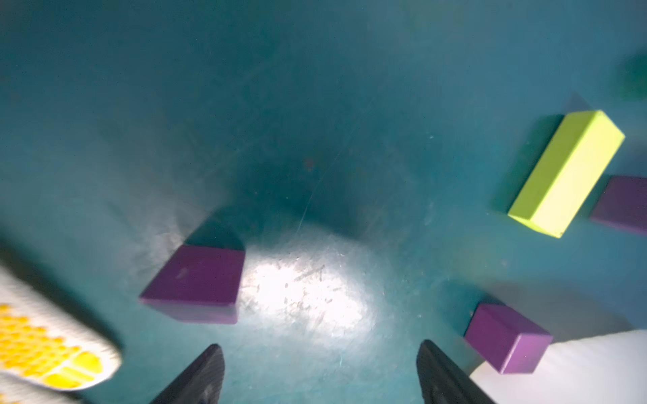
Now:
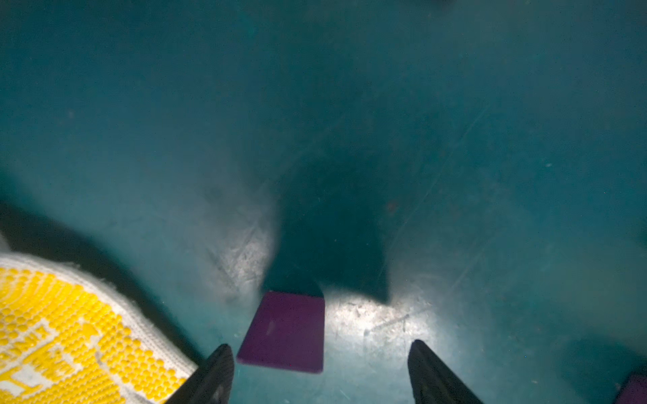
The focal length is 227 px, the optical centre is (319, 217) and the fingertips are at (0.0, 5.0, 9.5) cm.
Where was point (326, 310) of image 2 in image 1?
[246, 262]
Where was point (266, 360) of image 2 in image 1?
[172, 298]
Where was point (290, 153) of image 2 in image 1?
[207, 97]
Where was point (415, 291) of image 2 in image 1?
[330, 243]
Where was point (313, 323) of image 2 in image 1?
[230, 270]
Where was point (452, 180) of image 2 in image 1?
[360, 143]
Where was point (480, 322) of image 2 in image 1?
[381, 269]
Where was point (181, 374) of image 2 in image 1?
[73, 342]
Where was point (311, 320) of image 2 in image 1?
[228, 268]
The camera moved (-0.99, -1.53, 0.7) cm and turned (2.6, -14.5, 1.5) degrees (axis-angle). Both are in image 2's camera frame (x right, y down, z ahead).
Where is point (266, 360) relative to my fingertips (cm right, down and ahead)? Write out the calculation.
Match in image 1: (172, 298)
Lens distortion: small
Corrected for the turn = (172, 298) rotated by (-2.6, 14.5, -1.5) degrees = (244, 302)
Shift in y = 302 - 360 = -58 px
Pixels from centre = 302 - 217 = 85 px
Depth = (focal length · move down - pixels from centre · move ahead) / shift = (227 · (-1.53) - 85 · 0.7) / (-58) = (-347.31 - 59.5) / (-58) = -406.81 / (-58) = 7.0 cm
Right of the camera ≈ -1.6 cm
Down from the camera ≈ 4.1 cm
From the fingertips = (right, down, depth) - fingertips = (-1.6, 4.1, 7.0) - (0.0, 5.0, 9.5) = (-1.6, -0.9, -2.5) cm
Would the fingertips close on that exact spot? no
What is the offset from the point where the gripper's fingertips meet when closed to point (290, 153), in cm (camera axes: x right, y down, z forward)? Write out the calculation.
Match in image 1: (207, 97)
Lens distortion: small, but non-square pixels can throw off triangulation
Depth ≈ 9.6 cm
Right of the camera ≈ -1.2 cm
Down from the camera ≈ -2.5 cm
From the fingertips = (right, down, depth) - fingertips = (-1.2, -2.5, 9.6) - (0.0, 5.0, 9.5) = (-1.2, -7.5, 0.1) cm
Would the fingertips close on that exact spot? no
